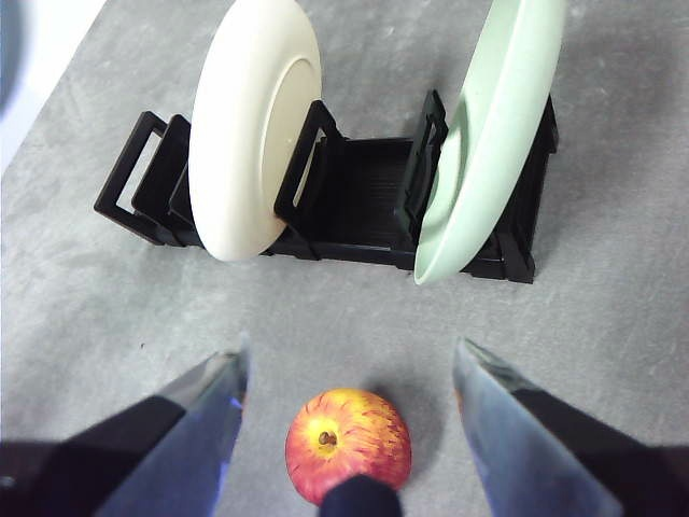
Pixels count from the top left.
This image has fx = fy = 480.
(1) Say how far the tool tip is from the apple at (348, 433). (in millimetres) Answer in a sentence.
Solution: The apple at (348, 433) sits 159 millimetres from the gripper's fingertips.
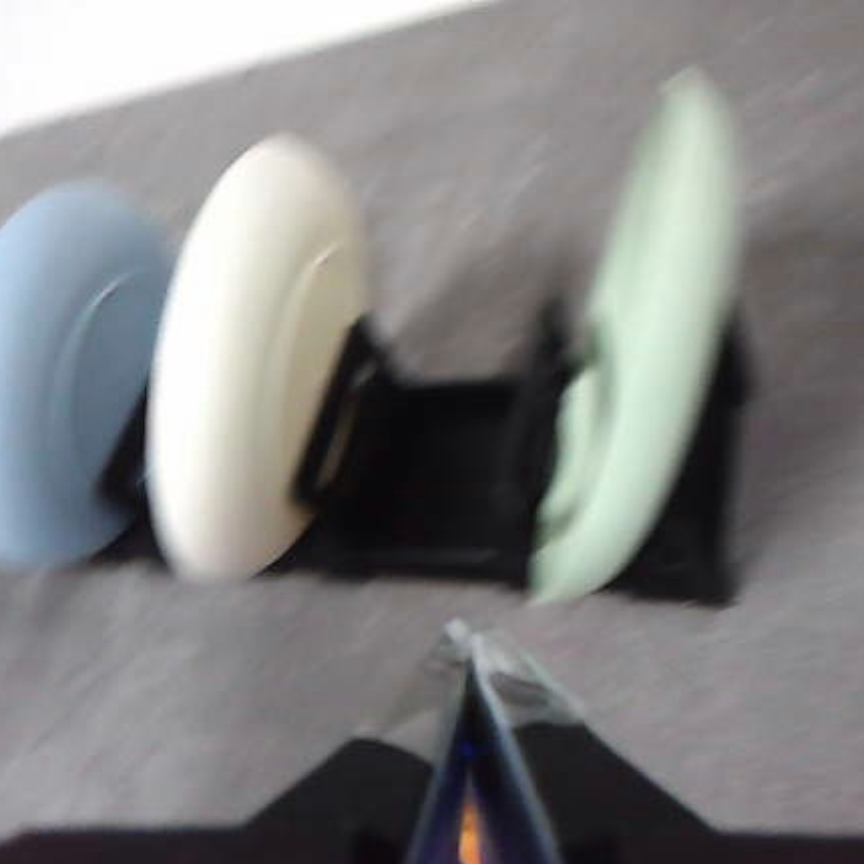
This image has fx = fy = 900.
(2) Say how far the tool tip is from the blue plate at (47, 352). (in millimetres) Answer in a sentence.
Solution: The blue plate at (47, 352) sits 342 millimetres from the gripper's fingertips.
